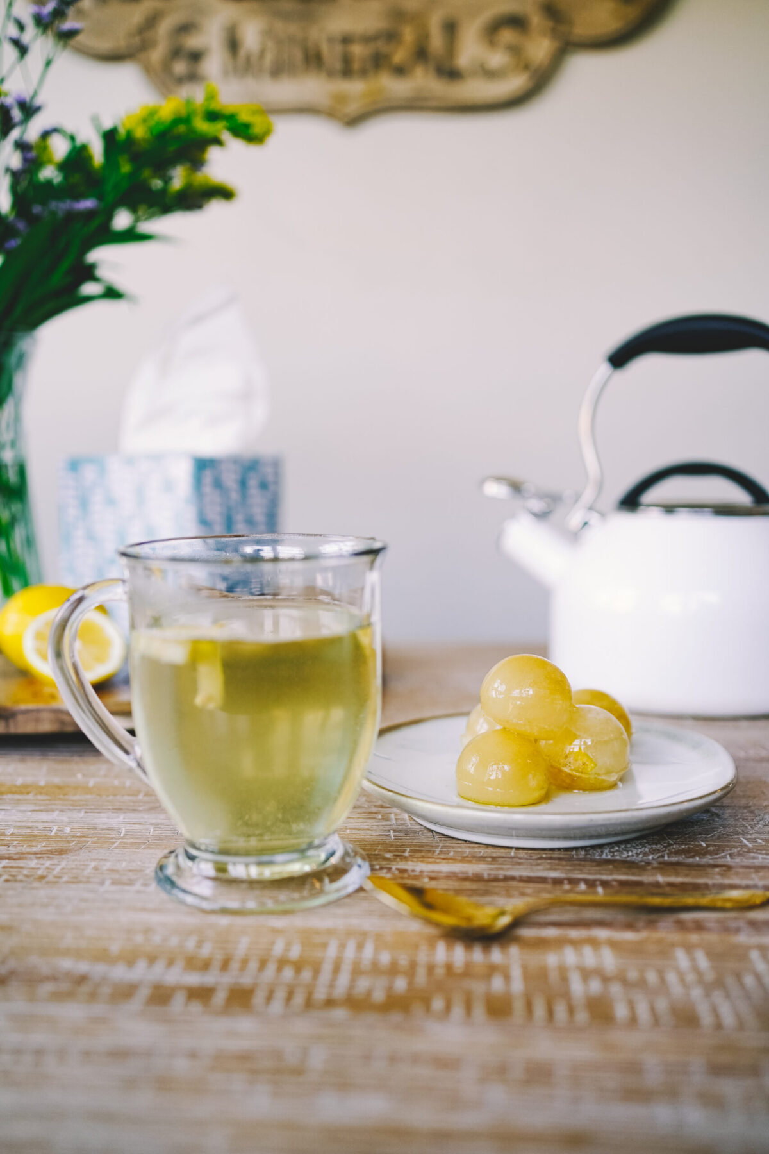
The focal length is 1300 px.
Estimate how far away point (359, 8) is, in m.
1.197
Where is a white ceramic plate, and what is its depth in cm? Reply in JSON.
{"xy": [562, 819], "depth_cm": 46.7}
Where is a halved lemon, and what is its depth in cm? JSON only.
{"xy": [88, 646], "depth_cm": 68.9}
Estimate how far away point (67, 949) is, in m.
0.424
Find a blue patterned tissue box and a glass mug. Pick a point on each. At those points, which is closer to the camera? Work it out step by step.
Blue patterned tissue box: pixel (156, 504), depth ≈ 87.1 cm
Glass mug: pixel (242, 706), depth ≈ 44.3 cm
Compare the depths: 44.3 < 87.1
Closer to the camera: glass mug
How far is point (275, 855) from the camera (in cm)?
45.6
